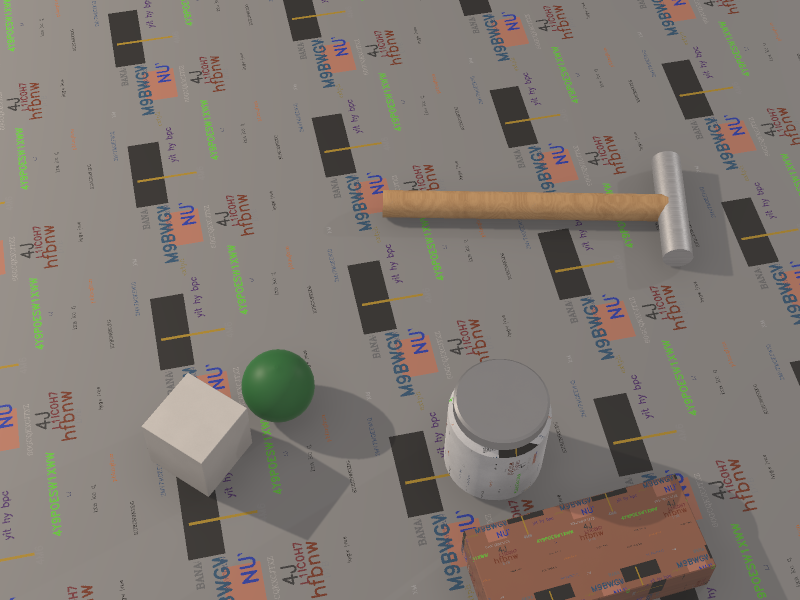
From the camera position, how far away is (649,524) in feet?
3.55

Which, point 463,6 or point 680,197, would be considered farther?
point 463,6

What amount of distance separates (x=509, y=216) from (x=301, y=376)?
0.26 m

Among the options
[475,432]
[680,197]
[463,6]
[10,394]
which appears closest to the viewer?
[475,432]

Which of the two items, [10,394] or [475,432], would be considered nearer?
[475,432]

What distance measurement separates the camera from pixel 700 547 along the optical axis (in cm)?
107.2

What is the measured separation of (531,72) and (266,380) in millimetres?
452

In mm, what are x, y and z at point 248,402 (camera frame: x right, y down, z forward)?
(-121, 82, 1137)

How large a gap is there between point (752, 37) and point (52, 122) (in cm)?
68.9

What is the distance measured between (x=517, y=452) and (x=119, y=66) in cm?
58.7

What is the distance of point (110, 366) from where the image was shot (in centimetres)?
119.3

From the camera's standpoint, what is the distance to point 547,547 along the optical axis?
1070 millimetres

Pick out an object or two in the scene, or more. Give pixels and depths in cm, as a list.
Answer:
- cube (197, 434): 109.4 cm
- box (593, 548): 107.0 cm

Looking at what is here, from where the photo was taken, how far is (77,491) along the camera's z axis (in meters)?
1.13

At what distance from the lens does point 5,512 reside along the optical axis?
1.12 metres

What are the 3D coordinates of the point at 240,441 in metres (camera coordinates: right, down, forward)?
(-0.127, 0.113, 1.131)

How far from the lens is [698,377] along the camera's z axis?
1.20m

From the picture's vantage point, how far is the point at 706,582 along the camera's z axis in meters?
1.09
